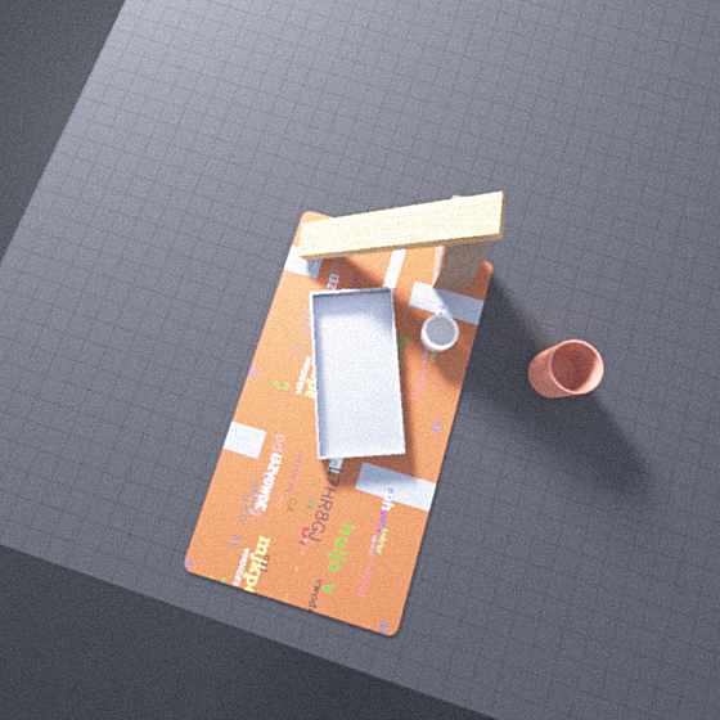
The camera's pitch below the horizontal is 81°.
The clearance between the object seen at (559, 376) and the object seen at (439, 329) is 96 mm.
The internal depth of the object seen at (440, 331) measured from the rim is 19 mm.
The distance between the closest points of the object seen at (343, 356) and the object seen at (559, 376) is 159 mm.
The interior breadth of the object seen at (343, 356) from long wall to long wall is 95 mm.
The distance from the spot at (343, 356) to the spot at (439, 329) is 120 mm.
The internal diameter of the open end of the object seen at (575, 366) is 55 mm.
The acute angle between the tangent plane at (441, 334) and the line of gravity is 89°.
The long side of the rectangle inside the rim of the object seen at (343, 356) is 193 mm.
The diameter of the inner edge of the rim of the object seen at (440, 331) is 35 mm.
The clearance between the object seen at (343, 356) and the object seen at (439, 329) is 31 mm.
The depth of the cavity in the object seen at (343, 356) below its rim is 16 mm.
